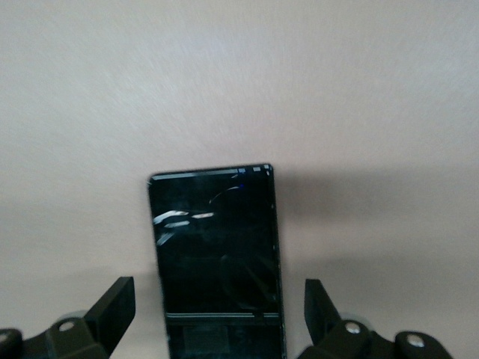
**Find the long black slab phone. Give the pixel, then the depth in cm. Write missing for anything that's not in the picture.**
(218, 262), 17.1 centimeters

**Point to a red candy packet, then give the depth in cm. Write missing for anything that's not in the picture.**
missing

